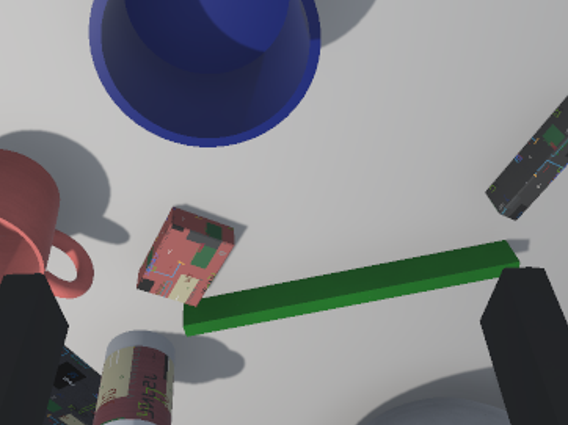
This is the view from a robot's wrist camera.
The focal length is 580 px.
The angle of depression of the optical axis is 53°.
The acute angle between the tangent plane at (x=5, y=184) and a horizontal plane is 86°.
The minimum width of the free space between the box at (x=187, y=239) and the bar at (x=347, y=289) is 1.1 centimeters.
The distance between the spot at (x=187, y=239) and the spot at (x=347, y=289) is 11.6 centimeters.
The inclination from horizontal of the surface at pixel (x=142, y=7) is 0°.
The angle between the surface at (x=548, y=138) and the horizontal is 90°.
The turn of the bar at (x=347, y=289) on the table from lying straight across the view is 10°.
